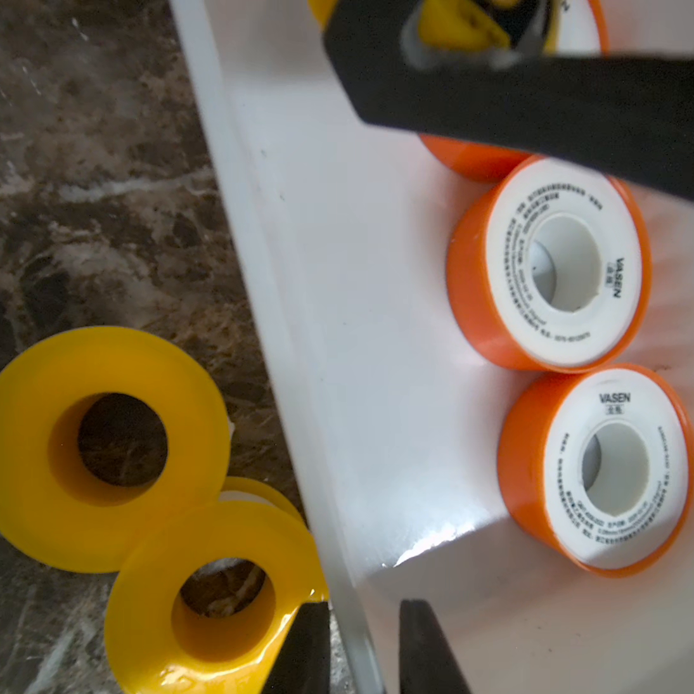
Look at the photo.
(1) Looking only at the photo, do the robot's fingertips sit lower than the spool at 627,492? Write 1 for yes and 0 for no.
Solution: 1.
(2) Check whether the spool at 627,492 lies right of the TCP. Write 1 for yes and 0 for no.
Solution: 1
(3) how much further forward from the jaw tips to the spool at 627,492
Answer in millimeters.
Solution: Roughly 63 millimeters ahead of the tips.
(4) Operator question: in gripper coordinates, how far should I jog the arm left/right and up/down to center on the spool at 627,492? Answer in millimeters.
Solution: It's 100 millimeters right and 20 millimeters down.
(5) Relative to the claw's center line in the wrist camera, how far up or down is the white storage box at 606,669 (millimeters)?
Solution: Around 44 millimeters down, I think.
